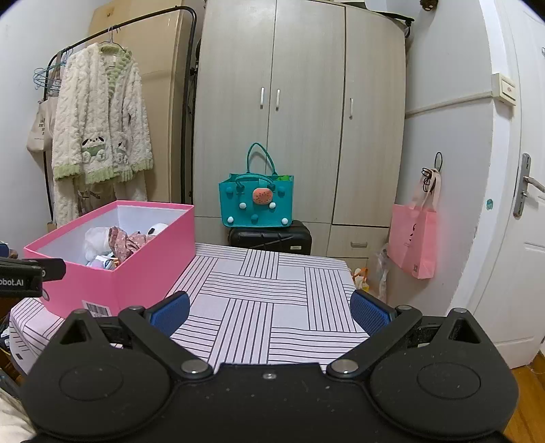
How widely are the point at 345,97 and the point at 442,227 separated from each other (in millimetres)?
723

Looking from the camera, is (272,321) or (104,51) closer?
(272,321)

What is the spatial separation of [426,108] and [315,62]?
55.5 cm

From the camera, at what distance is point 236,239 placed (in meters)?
1.027

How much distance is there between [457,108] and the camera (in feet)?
2.149

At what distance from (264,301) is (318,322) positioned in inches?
3.64

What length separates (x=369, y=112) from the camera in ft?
3.445

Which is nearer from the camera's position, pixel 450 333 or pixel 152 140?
pixel 450 333

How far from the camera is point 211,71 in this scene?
968 mm

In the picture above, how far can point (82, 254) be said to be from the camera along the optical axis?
15.64 inches

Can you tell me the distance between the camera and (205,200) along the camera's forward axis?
46.58 inches

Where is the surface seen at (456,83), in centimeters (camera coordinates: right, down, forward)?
(71.1, -57.3, 62.7)

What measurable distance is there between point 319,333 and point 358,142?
103.1cm

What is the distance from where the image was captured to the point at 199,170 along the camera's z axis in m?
1.132

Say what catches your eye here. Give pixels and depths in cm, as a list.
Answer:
- bare striped table (273, 290): 42.7 cm
- black suitcase (271, 239): 102.8 cm
- teal felt bag (255, 201): 97.4 cm
- pink tote (414, 245): 87.8 cm
- wardrobe (300, 112): 105.6 cm

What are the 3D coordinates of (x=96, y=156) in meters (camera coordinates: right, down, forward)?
(-0.698, -0.319, 0.824)

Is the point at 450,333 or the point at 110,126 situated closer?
the point at 450,333

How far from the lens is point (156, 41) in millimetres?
968
